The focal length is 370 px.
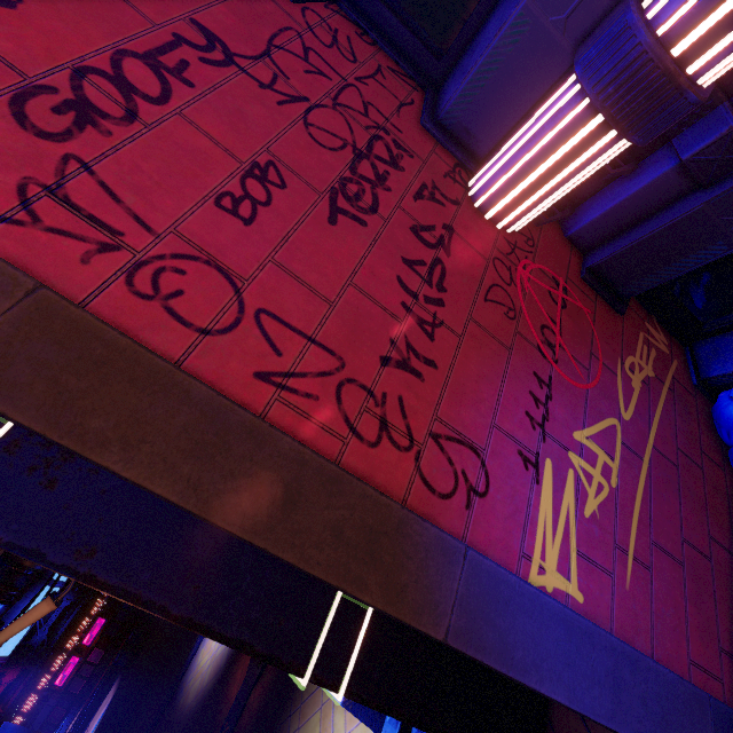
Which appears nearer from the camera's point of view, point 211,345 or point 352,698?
point 211,345

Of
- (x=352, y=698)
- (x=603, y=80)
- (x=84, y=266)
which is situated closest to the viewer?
(x=84, y=266)

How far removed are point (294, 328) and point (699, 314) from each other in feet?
18.2

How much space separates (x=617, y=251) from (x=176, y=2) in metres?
4.52

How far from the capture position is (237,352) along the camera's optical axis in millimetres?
2035

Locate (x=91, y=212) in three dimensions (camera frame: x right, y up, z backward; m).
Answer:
(-1.43, 0.80, -1.90)

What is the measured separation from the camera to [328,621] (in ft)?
12.3

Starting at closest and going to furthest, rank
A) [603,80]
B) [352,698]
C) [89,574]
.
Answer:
[603,80]
[89,574]
[352,698]

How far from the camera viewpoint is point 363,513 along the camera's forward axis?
6.28 ft

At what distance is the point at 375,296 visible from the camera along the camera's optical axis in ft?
8.69

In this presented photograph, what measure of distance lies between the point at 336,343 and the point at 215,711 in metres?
15.8

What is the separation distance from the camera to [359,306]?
255 cm

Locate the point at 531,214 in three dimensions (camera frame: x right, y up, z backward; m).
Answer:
(1.61, 1.48, -3.57)

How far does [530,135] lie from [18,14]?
3476 millimetres

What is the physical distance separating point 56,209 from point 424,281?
7.56 ft

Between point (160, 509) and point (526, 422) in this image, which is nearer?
point (526, 422)

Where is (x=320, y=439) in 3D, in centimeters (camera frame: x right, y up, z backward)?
(-27, -42, -210)

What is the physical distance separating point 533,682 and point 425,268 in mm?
2789

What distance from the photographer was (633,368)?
13.6 feet

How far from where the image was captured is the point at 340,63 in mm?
3342

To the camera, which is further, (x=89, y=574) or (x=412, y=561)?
(x=89, y=574)

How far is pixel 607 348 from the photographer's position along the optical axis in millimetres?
4008

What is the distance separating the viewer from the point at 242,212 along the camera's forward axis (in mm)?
2338
